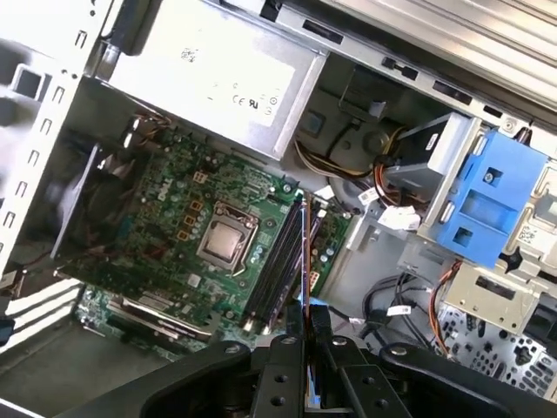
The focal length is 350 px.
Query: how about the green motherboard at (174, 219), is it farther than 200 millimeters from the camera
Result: Yep.
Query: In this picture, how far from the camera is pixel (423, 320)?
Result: Relative to the camera, pixel (423, 320) sits at a depth of 398 millimeters.
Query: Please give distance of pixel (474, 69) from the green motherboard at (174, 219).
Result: Measured in 3D, the distance from pixel (474, 69) to the green motherboard at (174, 219) is 309 millimeters.
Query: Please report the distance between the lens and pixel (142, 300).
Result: Seen from the camera, pixel (142, 300) lies at a depth of 323 millimeters.
